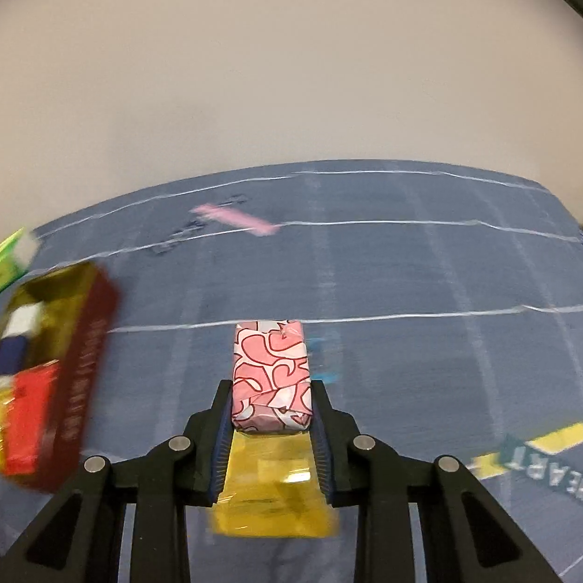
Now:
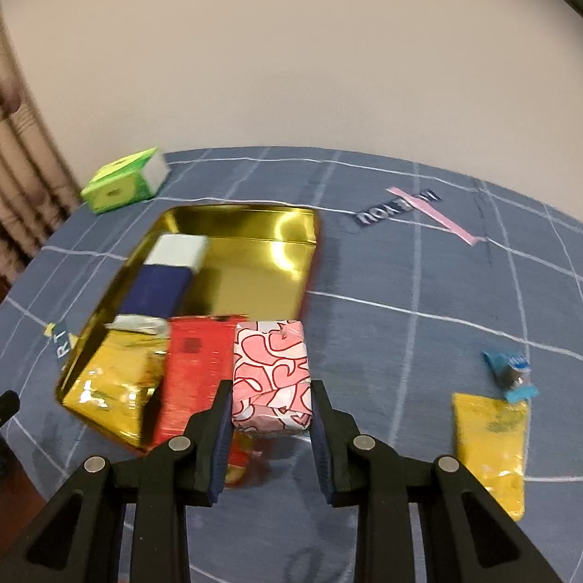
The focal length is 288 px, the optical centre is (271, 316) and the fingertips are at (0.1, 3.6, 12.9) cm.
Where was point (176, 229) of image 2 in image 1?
[27, 301]
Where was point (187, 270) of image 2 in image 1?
[25, 335]
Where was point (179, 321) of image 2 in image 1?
[18, 376]
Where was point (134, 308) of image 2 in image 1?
out of view
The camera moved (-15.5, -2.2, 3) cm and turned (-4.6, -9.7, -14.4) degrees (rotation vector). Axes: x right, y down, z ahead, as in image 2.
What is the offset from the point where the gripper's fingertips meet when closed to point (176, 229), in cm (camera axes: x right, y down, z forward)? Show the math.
In image 1: (27, 301)
Lens distortion: too large to triangulate
Estimated depth ≈ 31.5 cm
Right of the camera ≈ -11.1 cm
Down from the camera ≈ -10.2 cm
Offset = (right, down, depth) - fingertips = (-11.1, -10.2, 31.5) - (0.1, 3.6, 12.9) = (-11.2, -13.8, 18.6) cm
Between the fingers? no
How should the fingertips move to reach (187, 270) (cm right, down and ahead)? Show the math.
In image 1: (25, 335)
Lens distortion: too large to triangulate
Estimated depth ≈ 25.3 cm
Right of the camera ≈ -7.6 cm
Down from the camera ≈ -4.2 cm
Offset = (right, down, depth) - fingertips = (-7.6, -4.2, 25.3) - (0.1, 3.6, 12.9) = (-7.7, -7.8, 12.4) cm
Between the fingers? no
